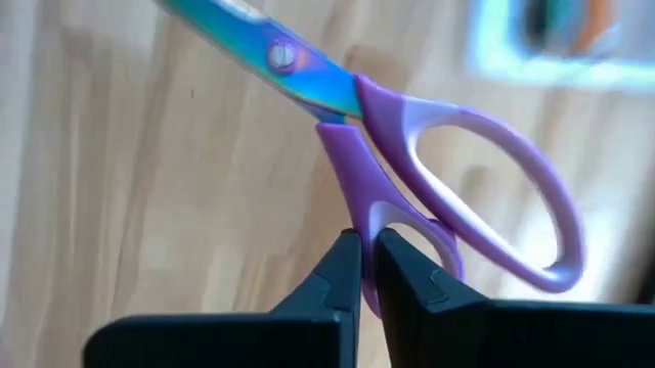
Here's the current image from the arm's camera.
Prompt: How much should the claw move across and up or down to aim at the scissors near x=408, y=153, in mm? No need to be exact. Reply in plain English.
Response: Adjust 13 millimetres to the right and 29 millimetres up.

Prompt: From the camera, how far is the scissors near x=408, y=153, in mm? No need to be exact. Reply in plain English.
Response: 103 millimetres from the camera.

